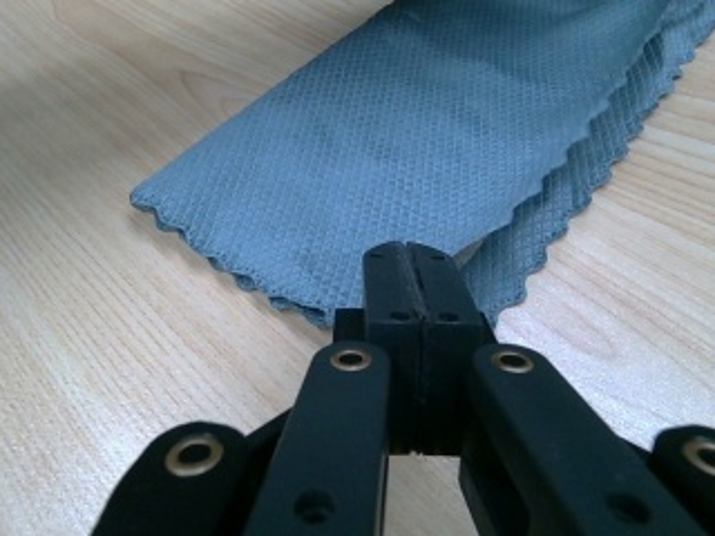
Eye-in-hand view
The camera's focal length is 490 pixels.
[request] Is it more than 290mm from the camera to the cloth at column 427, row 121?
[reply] no
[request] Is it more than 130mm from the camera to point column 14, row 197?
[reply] yes
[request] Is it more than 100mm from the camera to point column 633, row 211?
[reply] yes
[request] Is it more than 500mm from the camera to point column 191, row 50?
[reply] no
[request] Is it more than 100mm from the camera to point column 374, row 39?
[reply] yes
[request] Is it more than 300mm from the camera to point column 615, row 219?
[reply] no
